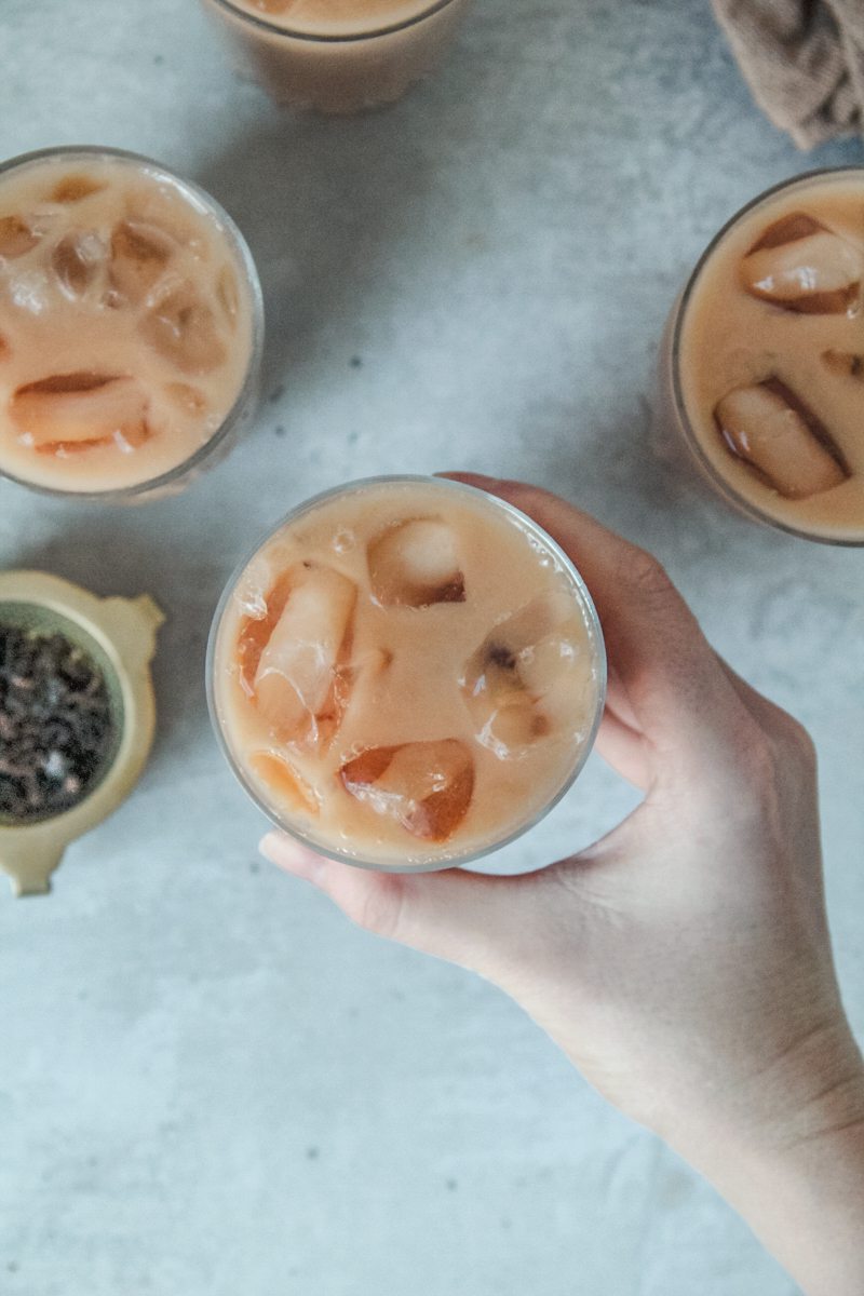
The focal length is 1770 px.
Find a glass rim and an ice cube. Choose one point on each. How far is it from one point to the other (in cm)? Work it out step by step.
Glass rim: pixel (590, 624), depth ≈ 36.6 cm
Ice cube: pixel (307, 656), depth ≈ 35.9 cm
Difference across the image ≈ 5.8 cm
Depth difference = 36.6 − 35.9 = 0.7 cm
Total distance = √(difference across the image² + depth difference²) = √(5.8² + 0.7²) = 5.8 cm
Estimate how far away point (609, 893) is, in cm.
39.3
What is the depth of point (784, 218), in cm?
40.8
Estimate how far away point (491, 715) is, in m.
0.362
